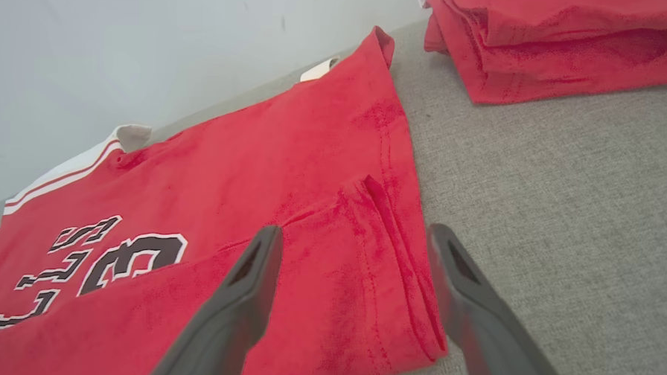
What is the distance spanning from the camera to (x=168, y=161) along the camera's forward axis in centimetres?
25.8

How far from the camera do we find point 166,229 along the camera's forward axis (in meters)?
0.20

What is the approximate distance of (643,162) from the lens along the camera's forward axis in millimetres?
124

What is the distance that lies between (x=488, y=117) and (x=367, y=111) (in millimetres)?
60

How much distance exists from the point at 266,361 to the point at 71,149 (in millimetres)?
579

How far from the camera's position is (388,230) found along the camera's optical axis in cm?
14.1

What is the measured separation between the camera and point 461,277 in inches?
3.21

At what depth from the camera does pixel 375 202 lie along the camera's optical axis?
150mm

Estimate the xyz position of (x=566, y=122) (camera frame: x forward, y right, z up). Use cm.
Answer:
(15.0, 10.1, 2.8)

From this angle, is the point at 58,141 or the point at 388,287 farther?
the point at 58,141

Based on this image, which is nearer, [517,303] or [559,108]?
[517,303]

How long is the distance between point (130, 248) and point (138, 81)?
0.37 metres

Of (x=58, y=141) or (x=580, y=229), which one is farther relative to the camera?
(x=58, y=141)

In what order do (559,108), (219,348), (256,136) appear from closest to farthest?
(219,348)
(559,108)
(256,136)

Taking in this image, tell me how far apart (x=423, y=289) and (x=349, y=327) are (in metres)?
0.03

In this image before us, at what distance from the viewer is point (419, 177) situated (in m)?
0.16

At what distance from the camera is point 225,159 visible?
22.1cm

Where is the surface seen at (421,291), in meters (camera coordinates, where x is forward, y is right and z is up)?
(0.124, 0.031, -0.036)

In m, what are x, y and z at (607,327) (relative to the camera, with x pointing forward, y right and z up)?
(0.100, 0.082, -0.042)

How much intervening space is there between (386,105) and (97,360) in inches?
6.82

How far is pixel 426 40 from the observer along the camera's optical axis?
0.20m

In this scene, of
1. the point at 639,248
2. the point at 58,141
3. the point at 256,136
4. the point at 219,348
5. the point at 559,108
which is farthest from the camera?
the point at 58,141

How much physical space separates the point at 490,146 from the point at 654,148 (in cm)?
6.0
